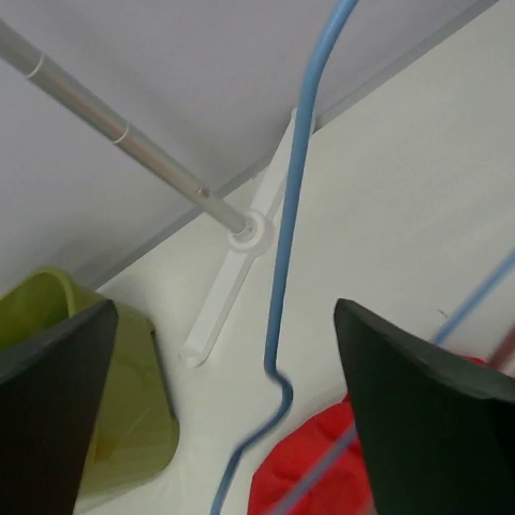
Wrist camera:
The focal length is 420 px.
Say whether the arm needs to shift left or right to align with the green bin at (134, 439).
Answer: Left.
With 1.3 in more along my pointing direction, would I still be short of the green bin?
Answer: Yes.
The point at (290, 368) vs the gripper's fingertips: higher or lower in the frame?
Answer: Lower.
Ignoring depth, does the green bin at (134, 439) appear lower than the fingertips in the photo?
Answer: Yes.
